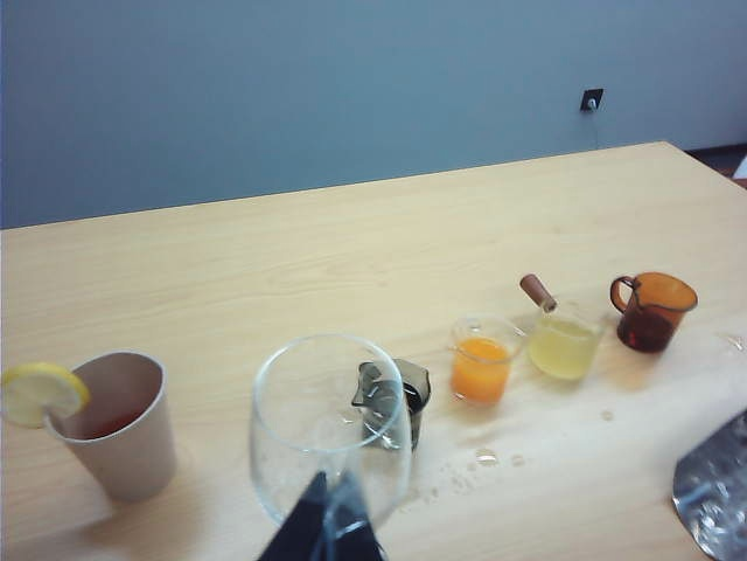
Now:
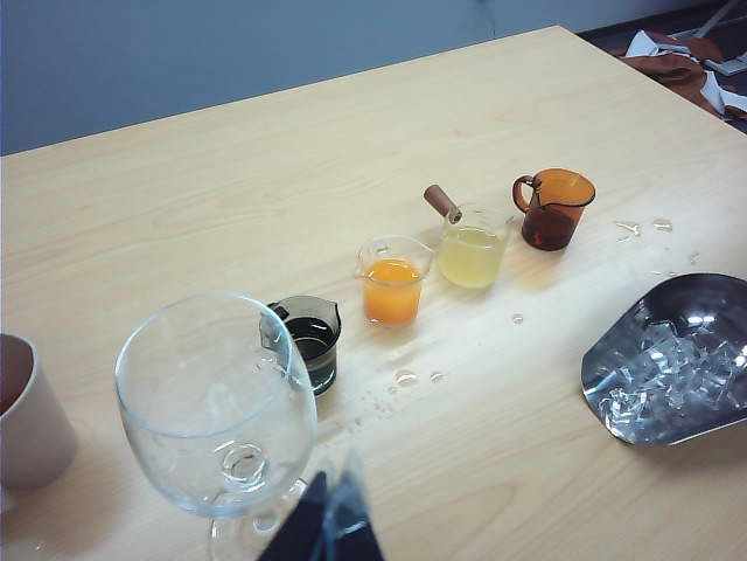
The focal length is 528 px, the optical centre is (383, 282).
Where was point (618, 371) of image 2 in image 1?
[712, 484]
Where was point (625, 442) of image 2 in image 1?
[715, 559]
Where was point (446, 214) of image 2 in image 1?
[541, 303]
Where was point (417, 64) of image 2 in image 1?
[521, 165]
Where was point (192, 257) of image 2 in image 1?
[298, 314]
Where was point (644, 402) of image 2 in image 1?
[741, 522]
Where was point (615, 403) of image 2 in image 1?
[708, 518]
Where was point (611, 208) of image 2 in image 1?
[713, 318]
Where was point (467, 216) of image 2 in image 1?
[562, 307]
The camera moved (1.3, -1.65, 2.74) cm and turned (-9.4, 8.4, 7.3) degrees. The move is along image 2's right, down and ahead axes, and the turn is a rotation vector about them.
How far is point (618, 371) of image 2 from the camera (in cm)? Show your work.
Match in image 1: (712, 484)
Lens distortion: small
Without the rotation = (712, 484) rotated by (9.4, -8.4, -7.3) degrees = (617, 346)
Disparity in y = 346 − 371 = -25 px
Pixels from centre = 346 − 282 = 64 px
Depth = (focal length × move down − pixels from centre × move ahead) / disparity = (528 × (-1.65) − 64 × 2.74) / (-25) = (-871.2 − 175.36) / (-25) = -1046.56 / (-25) = 41.9 cm
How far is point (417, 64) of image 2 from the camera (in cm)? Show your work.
Match in image 1: (521, 165)
Lens distortion: small
Without the rotation = (521, 165) rotated by (9.4, -8.4, -7.3) degrees = (424, 62)
Disparity in x = 424 − 417 = 7 px, too small to triangulate
Depth ≈ 79.0 cm
